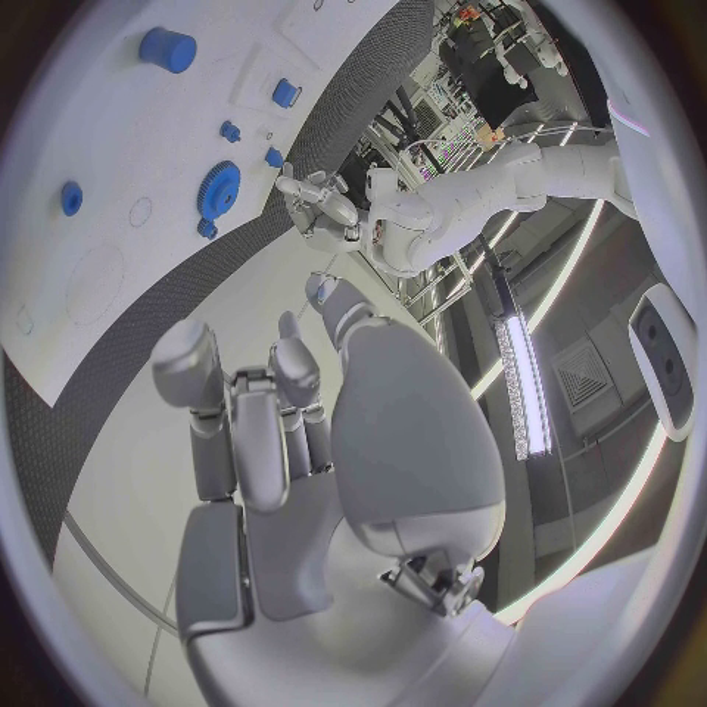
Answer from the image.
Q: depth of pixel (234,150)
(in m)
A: Approximately 0.161 metres.
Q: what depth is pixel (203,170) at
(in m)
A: That's 0.141 metres.
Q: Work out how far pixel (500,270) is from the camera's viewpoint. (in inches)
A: That's 21.6 inches.
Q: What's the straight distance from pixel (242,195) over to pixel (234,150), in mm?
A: 84 millimetres
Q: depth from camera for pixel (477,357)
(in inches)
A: Its depth is about 75.1 inches.
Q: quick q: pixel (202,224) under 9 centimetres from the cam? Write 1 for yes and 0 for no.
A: 0
